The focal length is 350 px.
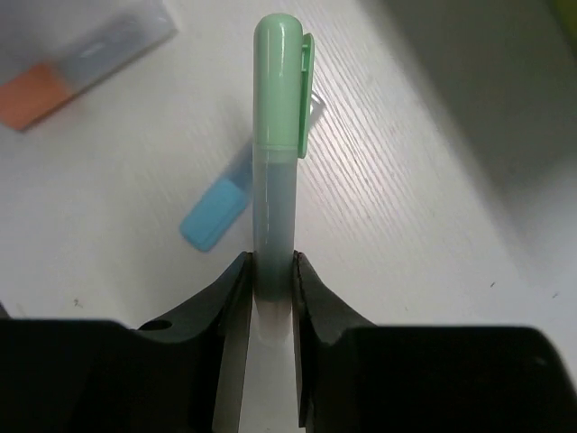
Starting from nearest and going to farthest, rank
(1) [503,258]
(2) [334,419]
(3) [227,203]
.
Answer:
(2) [334,419] < (3) [227,203] < (1) [503,258]

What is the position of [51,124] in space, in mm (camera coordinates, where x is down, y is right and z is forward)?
(-61, -149, 219)

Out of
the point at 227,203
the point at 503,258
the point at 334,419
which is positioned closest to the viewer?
the point at 334,419

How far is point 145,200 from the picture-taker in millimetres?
224

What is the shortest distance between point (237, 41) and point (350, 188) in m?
0.115

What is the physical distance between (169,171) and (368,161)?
0.126 m

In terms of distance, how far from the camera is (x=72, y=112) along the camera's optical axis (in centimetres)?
21.9

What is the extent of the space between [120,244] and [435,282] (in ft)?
0.681

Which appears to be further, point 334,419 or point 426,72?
point 426,72

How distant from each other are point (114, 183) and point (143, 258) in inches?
2.01

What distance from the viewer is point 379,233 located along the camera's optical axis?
0.229 m

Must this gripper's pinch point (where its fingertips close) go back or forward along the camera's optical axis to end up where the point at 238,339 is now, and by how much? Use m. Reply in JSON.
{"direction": "back", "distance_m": 0.064}

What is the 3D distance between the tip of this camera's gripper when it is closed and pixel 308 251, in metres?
0.082

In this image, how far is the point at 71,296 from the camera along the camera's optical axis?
22.9cm

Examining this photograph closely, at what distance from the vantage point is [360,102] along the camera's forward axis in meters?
0.221

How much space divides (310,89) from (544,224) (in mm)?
198

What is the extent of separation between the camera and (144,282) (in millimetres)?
229

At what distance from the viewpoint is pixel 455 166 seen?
0.226 metres

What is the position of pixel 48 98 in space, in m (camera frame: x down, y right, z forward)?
(-0.072, -0.141, 0.204)

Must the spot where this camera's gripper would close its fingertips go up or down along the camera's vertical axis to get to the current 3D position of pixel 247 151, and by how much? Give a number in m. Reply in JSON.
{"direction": "up", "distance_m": 0.060}

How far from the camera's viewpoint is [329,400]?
39 mm

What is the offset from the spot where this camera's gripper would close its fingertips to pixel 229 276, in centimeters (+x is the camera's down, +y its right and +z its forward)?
(0.1, -1.3, -3.7)

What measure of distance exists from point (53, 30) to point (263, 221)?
20.1 centimetres

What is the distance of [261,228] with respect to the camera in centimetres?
12.5

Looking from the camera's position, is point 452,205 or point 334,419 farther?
point 452,205

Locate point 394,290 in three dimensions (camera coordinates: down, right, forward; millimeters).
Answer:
(45, 70, 232)

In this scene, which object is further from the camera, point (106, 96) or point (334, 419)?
point (106, 96)
